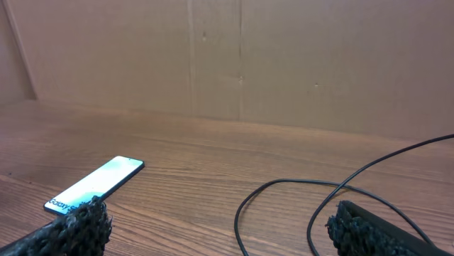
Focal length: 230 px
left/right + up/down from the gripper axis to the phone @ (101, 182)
Move the gripper 21.9 centimeters left and 18.4 centimeters down.
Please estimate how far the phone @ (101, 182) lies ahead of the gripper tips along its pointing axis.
Around 25.3 centimeters forward.
